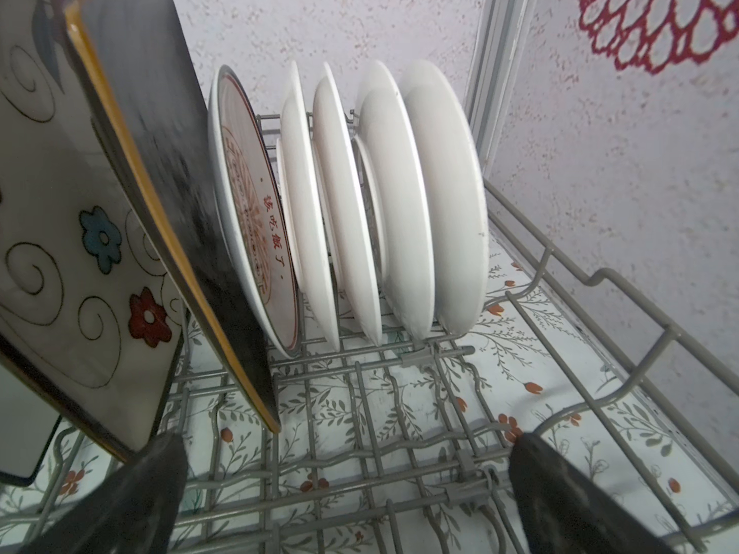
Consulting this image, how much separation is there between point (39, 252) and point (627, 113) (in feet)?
1.360

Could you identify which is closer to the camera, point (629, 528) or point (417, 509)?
point (629, 528)

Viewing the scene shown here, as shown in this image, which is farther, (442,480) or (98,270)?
(442,480)

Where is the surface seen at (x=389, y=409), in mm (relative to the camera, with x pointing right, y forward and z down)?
(12, 236, 83)

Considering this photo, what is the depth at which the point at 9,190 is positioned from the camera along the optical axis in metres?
0.127

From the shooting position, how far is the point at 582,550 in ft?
0.246

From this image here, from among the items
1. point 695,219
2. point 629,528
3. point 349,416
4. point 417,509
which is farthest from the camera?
point 695,219

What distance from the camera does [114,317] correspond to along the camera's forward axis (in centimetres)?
17.9

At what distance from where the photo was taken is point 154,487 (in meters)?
0.081

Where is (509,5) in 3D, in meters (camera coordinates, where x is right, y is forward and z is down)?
(0.161, 0.389, -0.295)

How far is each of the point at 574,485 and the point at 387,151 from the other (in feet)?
0.470

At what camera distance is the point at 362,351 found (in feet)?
0.873

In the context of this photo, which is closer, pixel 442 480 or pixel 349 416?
pixel 442 480

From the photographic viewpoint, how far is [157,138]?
10.6cm

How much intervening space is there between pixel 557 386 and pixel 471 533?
0.120 meters

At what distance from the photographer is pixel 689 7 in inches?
9.72

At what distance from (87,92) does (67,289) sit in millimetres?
109

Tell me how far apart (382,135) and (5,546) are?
0.270 m

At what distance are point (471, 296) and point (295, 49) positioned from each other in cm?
35.8

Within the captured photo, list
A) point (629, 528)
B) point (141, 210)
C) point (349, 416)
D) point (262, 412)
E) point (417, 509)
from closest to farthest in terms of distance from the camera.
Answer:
point (629, 528) < point (141, 210) < point (262, 412) < point (417, 509) < point (349, 416)

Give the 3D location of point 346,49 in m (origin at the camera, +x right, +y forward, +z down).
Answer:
(-0.029, 0.402, -0.261)

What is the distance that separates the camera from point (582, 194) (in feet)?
1.160

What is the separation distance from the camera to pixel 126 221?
0.681 ft
